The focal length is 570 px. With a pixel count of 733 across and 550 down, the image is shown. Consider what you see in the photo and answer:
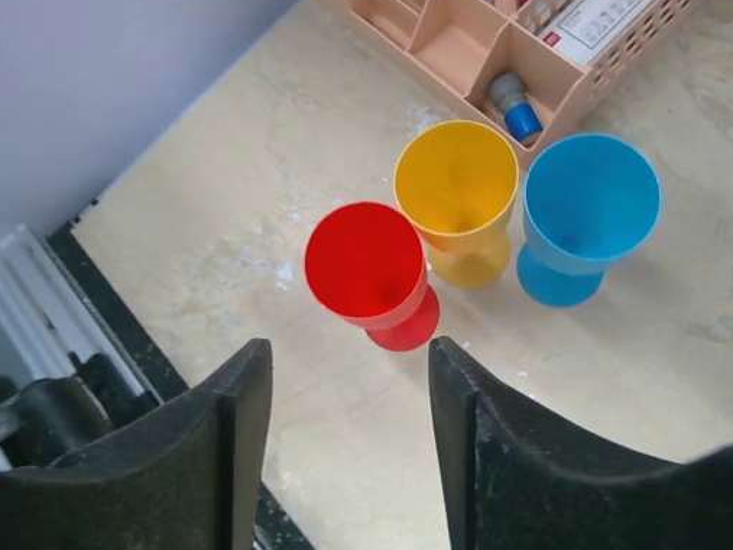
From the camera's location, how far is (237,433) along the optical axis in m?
0.10

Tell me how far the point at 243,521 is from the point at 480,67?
485 millimetres

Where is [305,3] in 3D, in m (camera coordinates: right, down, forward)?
(-0.070, -0.310, 0.653)

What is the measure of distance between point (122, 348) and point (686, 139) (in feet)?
1.94

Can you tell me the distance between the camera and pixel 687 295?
1.596 feet

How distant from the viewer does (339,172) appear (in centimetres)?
58.9

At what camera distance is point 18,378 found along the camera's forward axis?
61.0 centimetres

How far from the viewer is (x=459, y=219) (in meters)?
0.49

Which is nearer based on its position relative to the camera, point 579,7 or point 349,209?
point 349,209

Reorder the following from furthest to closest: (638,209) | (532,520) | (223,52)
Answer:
(223,52), (638,209), (532,520)

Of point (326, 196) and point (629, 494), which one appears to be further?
point (326, 196)

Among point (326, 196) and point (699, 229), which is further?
point (326, 196)

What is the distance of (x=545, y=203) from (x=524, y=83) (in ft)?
0.60

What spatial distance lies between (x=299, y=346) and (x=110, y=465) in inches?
19.23

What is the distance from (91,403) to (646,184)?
447 mm

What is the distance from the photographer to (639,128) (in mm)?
532

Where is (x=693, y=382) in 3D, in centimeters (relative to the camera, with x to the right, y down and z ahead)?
(27.0, 8.9, 46.9)

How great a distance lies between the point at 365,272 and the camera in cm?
45.5

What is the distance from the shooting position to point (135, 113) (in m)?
0.65

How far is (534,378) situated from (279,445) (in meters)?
0.24

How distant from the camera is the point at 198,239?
1.990 feet

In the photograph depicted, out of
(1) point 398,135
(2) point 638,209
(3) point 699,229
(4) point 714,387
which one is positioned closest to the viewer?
(2) point 638,209

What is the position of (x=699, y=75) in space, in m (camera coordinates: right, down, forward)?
(0.308, -0.184, 0.533)
